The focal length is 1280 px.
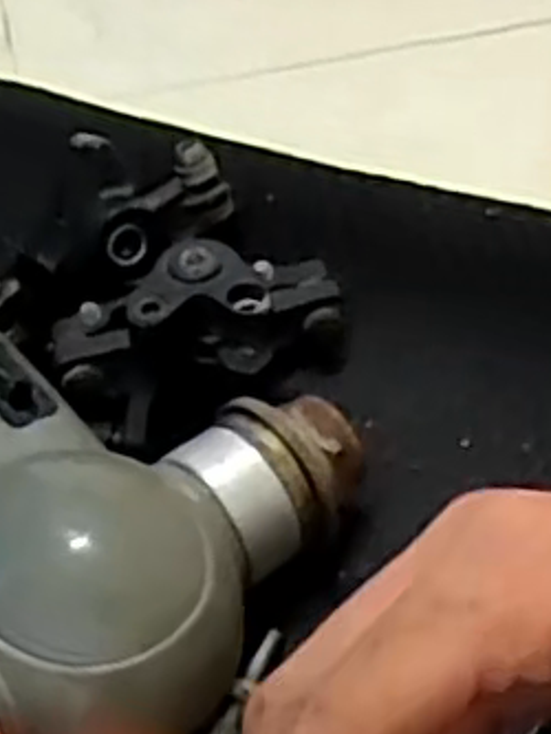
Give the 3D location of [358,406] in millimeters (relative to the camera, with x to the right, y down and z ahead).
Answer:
(23, 11, 362)

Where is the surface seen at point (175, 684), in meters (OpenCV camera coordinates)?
(-0.022, 0.068, 0.276)

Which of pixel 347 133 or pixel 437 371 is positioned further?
pixel 347 133

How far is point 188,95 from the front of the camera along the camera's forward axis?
115.5 cm

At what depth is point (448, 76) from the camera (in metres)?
1.146

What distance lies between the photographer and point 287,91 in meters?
1.177

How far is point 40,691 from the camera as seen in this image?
0.887ft

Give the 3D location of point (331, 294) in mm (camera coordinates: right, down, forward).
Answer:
(16, -21, 366)

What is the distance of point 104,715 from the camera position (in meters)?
0.273

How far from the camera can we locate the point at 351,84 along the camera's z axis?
1.168 meters

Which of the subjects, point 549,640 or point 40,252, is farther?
point 40,252

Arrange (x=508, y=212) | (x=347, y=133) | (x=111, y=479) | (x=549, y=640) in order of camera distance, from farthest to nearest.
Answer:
(x=347, y=133) > (x=508, y=212) > (x=111, y=479) > (x=549, y=640)

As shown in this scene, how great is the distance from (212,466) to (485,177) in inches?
36.59

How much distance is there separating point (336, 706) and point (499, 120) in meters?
1.011

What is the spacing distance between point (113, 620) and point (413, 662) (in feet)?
0.314

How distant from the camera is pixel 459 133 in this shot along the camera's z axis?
116.7 cm

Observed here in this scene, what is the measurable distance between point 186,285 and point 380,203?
0.097m

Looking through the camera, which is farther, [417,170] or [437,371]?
[417,170]

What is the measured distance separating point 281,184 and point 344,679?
24.9cm

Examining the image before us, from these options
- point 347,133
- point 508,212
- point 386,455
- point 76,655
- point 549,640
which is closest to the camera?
point 549,640

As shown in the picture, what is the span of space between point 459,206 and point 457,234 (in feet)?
0.046

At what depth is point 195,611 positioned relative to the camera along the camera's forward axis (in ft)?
0.920

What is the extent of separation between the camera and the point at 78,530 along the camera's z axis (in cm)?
29.0
